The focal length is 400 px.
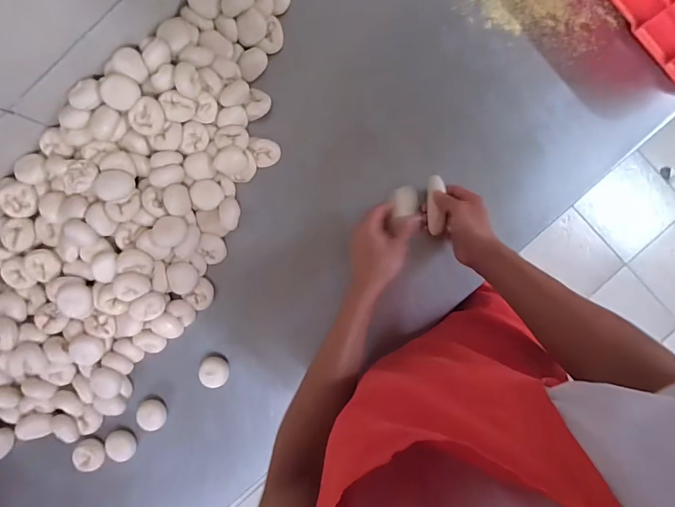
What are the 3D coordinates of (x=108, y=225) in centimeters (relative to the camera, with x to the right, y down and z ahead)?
(-33.4, -4.2, 57.7)

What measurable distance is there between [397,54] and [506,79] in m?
0.176

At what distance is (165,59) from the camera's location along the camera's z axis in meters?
0.570

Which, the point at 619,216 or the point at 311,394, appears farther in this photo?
the point at 619,216

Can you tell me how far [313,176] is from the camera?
641 millimetres

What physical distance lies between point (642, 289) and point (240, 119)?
1.572 m

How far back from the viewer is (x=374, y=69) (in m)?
0.623

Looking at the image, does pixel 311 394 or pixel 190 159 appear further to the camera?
pixel 190 159

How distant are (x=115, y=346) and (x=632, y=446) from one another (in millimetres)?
666

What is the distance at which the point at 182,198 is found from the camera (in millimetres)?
607

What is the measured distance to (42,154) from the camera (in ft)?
1.918

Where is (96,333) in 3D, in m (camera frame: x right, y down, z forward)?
(-0.376, 0.125, 0.616)

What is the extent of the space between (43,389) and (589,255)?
1.642m

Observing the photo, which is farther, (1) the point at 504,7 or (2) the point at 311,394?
(1) the point at 504,7

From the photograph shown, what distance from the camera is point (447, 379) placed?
35.1 centimetres

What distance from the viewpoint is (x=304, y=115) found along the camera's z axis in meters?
0.630

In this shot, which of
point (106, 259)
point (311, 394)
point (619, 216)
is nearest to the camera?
point (311, 394)

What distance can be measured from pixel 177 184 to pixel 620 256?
1.537 m

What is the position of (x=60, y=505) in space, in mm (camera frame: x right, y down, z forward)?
(-485, 442, 693)

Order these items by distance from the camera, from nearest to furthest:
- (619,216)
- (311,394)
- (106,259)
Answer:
(311,394) → (106,259) → (619,216)

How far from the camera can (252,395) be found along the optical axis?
0.665 m

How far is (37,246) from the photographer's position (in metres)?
0.620

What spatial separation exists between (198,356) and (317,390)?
281 mm
